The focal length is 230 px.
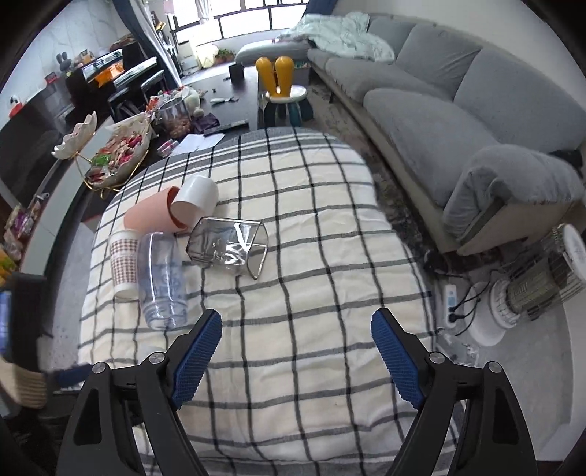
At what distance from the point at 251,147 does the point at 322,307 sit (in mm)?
359

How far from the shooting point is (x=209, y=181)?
325 millimetres

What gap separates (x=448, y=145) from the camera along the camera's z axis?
551mm

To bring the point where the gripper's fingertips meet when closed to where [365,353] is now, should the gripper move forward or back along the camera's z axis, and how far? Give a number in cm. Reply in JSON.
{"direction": "forward", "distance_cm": 10.8}

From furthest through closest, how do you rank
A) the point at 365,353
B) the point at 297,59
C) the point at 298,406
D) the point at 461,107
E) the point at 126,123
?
the point at 297,59
the point at 461,107
the point at 126,123
the point at 365,353
the point at 298,406

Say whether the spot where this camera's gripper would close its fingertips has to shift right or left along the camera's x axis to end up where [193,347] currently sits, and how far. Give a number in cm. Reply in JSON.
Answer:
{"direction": "left", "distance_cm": 4.1}

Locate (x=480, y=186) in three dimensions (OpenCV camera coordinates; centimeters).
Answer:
(41.2, -14.5, 36.3)

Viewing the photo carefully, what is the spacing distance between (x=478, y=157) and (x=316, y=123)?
123.8 cm

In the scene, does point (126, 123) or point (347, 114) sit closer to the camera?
point (126, 123)

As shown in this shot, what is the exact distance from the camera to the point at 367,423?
0.19 metres

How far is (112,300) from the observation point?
0.28m

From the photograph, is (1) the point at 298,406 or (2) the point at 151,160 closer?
(1) the point at 298,406

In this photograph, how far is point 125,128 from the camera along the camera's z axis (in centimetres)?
56.8

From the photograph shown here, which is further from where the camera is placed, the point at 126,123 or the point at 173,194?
the point at 126,123

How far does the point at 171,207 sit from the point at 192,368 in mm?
291

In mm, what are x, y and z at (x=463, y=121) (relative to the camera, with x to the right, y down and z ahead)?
(732, -570, 660)

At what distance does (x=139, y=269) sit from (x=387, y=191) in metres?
1.06

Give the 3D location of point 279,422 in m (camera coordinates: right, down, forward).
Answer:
(-0.019, 0.195, 0.203)

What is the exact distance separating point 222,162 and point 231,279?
10.34 inches

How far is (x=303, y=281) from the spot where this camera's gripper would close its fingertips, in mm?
159

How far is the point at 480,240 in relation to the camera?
1.576ft

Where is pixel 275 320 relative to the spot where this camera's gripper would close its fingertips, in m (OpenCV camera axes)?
(-0.027, 0.048, 0.137)

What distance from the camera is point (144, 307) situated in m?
0.22

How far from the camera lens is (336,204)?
0.35 meters

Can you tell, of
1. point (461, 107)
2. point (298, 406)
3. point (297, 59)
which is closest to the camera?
point (298, 406)

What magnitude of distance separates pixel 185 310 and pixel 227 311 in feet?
0.18

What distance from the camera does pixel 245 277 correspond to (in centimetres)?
29.7
